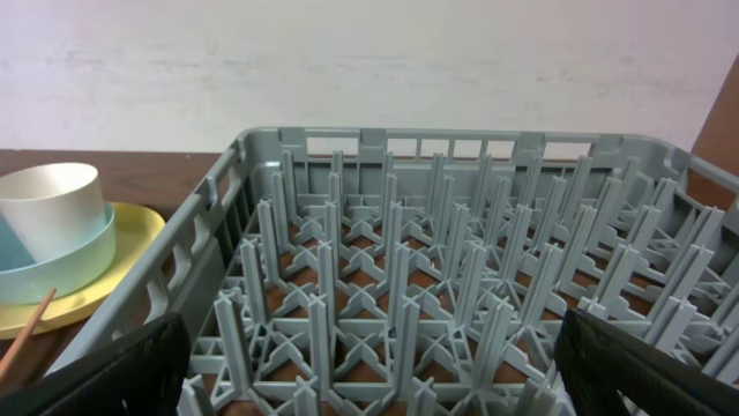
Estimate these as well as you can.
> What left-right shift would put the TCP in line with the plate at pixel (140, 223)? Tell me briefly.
Best guess: 25.6 centimeters to the left.
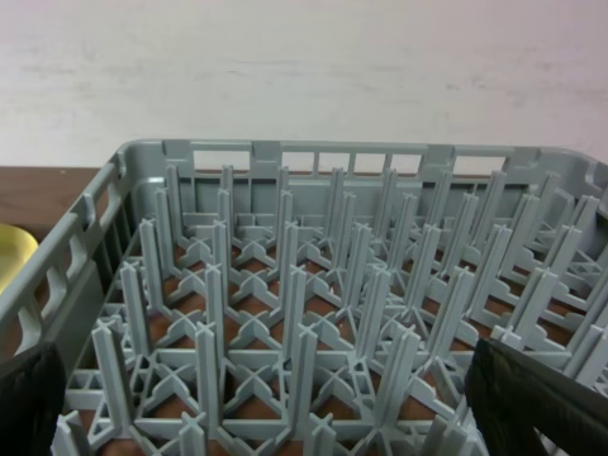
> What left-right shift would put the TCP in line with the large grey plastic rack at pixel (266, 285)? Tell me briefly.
Best guess: 0.5 centimeters to the right.
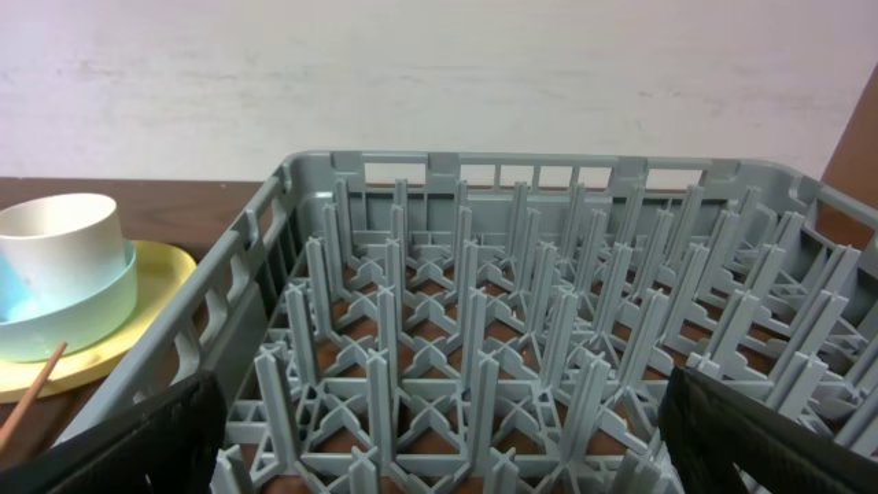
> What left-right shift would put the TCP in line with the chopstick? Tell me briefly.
Best guess: 24.4 centimeters to the left.
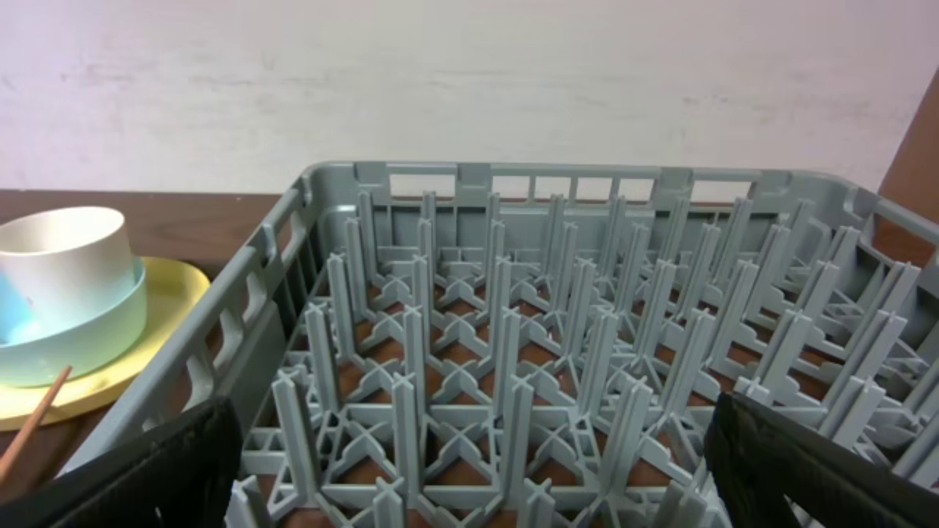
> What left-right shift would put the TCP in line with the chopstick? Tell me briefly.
Best guess: 24.0 centimeters to the left.
